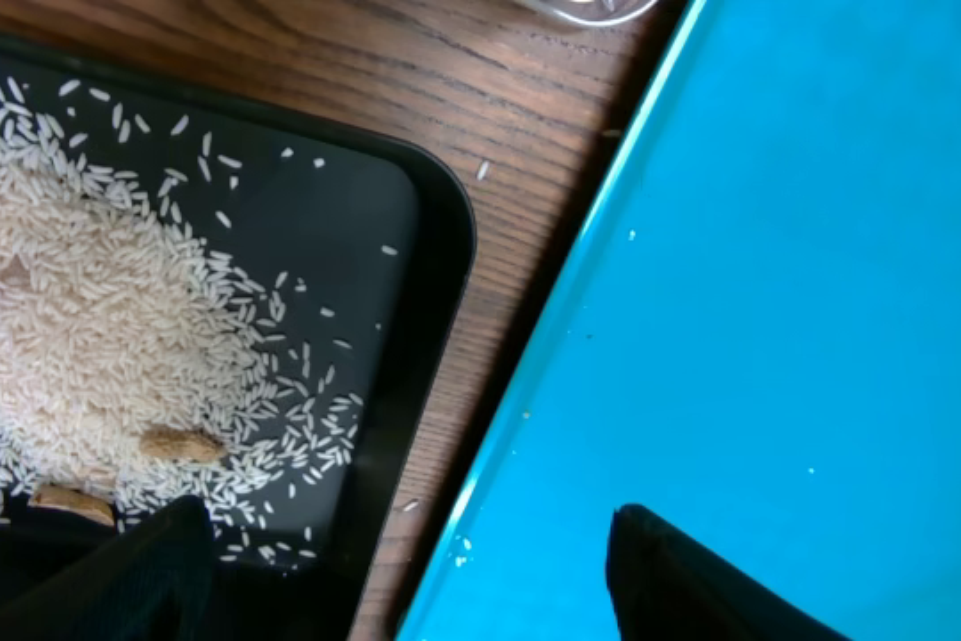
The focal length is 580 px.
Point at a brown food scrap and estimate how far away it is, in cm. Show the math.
Position in the image: (52, 497)
Edge pixels: (35, 493), (112, 514)
Size in pixels = √((112 - 35)² + (514 - 493)²) = 80 px
True size ≈ 2.7 cm
Distance = focal length · true size / size in pixels = 580 · 2.7 / 80 = 19.6 cm
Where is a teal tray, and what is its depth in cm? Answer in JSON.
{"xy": [744, 390], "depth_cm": 21.6}
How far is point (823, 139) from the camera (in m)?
0.181
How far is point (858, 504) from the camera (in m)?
0.245
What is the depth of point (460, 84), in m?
0.169
